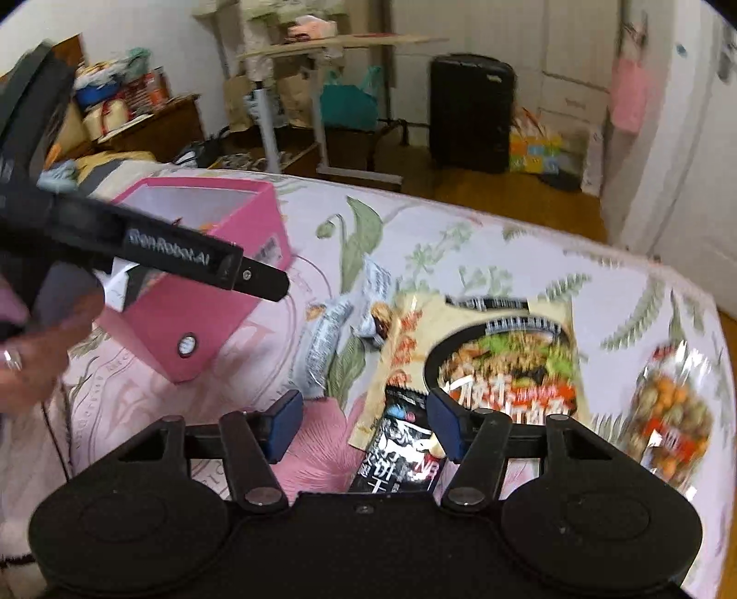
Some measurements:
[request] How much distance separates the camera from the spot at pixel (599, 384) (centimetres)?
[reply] 25.7
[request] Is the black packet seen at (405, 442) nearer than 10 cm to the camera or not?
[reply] no
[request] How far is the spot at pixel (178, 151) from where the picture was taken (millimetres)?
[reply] 1171
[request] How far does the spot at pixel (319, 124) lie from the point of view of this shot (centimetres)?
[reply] 124.3
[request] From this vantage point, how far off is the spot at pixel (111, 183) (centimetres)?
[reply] 74.8
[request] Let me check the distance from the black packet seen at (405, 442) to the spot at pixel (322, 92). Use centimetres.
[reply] 146.8
